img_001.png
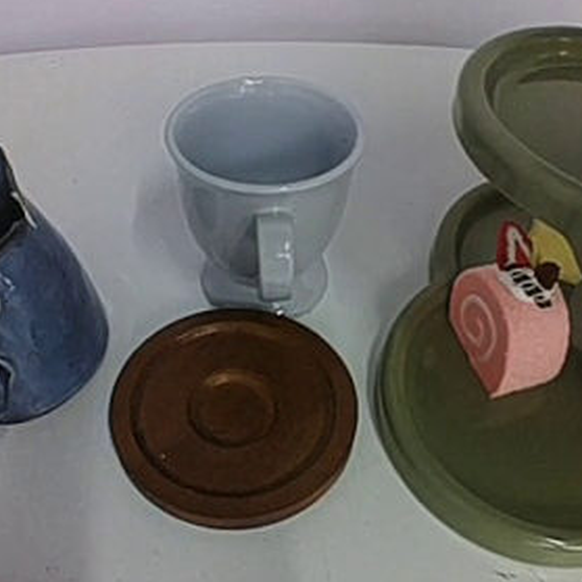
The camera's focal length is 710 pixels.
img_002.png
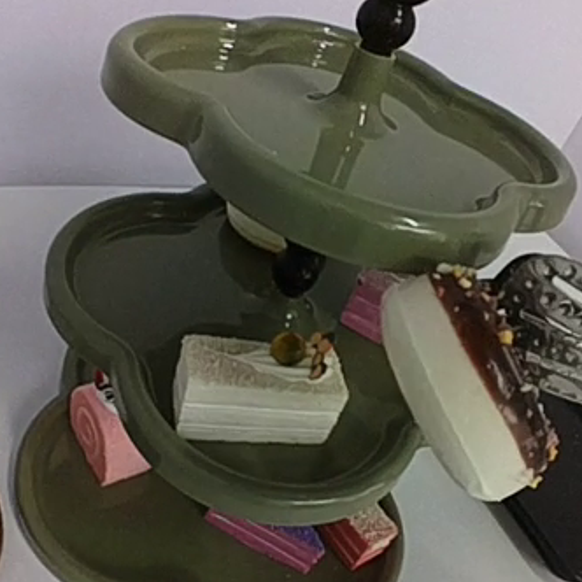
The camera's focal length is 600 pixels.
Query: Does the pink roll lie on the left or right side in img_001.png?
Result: Right.
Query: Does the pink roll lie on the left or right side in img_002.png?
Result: Left.
